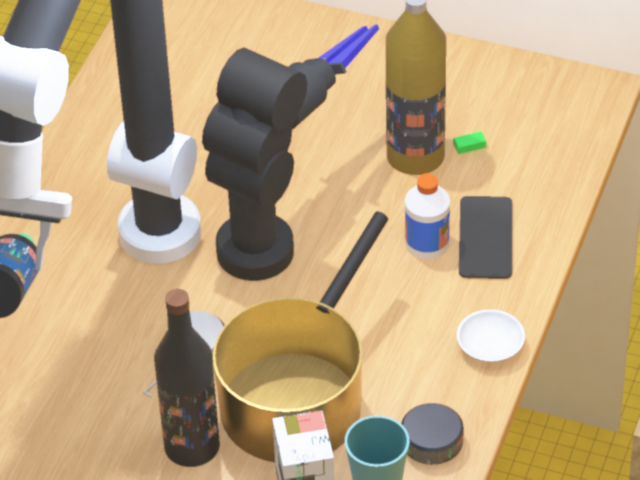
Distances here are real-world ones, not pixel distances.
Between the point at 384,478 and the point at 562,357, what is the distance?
1217mm

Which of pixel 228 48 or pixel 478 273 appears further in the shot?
pixel 228 48

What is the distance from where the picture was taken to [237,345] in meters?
3.465

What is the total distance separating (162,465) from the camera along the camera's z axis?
11.158ft

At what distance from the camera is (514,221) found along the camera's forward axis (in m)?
3.691

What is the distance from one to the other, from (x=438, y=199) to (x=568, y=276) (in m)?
0.228

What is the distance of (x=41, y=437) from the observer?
3439 mm

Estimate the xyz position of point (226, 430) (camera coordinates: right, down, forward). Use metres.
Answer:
(-0.127, 0.259, 3.430)

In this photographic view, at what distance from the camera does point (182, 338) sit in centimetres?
323.8

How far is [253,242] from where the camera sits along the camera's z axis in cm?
359.5

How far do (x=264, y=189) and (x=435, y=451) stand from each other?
1.439ft

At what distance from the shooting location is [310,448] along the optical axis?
326.7cm

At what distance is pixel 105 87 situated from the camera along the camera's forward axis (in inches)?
153.86

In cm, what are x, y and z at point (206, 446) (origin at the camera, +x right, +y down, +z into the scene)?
(-15.2, 27.6, 337.7)

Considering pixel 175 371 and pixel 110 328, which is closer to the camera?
pixel 175 371

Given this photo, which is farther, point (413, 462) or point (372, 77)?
point (372, 77)

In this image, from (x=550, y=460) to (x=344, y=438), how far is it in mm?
1149

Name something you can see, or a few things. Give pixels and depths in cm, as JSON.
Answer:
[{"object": "box", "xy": [302, 448], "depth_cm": 326.8}, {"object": "block", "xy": [469, 142], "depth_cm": 378.2}]
